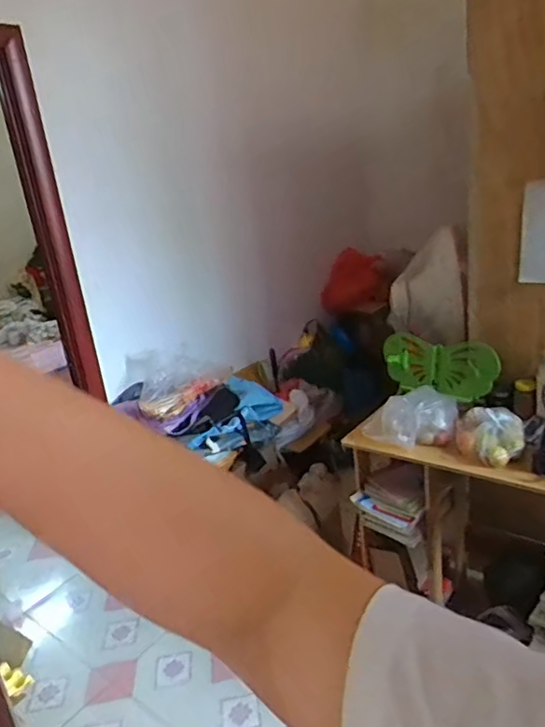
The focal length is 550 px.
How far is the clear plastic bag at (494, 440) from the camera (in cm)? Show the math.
Edges: (454, 438), (524, 438)
True size ~ 20.3 cm
Apparent size = 524 - 454 = 70 px
Depth = focal length * true size / apparent size = 550 * 20.3 / 70 = 159.5 cm
